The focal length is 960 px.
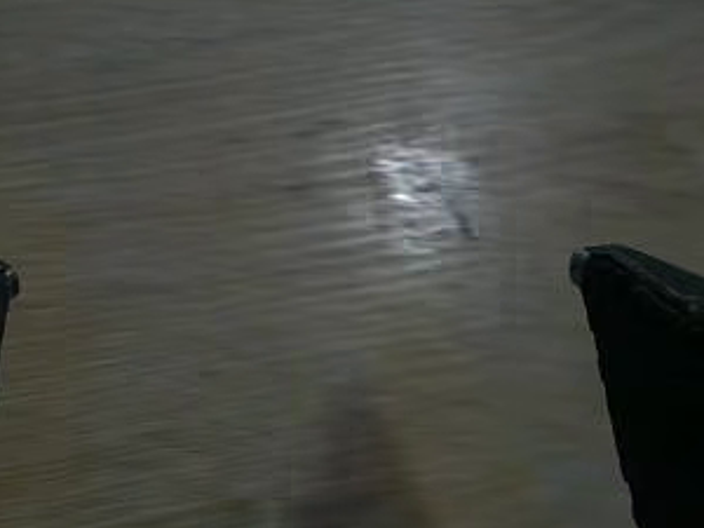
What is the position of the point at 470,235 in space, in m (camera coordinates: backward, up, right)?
(-0.169, 0.005, 0.020)

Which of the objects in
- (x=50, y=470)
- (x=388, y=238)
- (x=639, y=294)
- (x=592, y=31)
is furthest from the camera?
(x=592, y=31)

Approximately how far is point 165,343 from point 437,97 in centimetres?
7.7

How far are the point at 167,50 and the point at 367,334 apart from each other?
81 mm

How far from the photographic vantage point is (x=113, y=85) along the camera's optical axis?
0.619ft

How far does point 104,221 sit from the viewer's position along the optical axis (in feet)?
0.54

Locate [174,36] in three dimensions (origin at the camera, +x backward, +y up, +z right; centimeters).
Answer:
(-20.0, 4.9, -3.8)

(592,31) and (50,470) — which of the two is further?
(592,31)

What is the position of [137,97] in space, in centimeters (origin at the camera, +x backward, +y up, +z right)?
(-18.7, 3.3, -4.3)

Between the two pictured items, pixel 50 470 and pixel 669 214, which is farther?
pixel 669 214

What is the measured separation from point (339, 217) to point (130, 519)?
0.06 m

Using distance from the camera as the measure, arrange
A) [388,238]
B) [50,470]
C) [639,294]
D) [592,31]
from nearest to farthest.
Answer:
1. [639,294]
2. [50,470]
3. [388,238]
4. [592,31]

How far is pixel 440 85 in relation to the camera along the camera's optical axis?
0.638 ft

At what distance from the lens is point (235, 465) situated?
13.8cm

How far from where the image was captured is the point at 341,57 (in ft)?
0.66

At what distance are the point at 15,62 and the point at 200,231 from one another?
0.06m

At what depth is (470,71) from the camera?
199mm

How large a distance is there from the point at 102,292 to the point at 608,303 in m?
0.08

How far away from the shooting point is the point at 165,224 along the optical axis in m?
0.17

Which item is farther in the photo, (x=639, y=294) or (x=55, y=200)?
(x=55, y=200)

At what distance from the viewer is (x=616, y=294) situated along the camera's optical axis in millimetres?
104

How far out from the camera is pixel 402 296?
0.523 feet

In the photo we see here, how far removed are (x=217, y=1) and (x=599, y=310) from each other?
0.13 metres
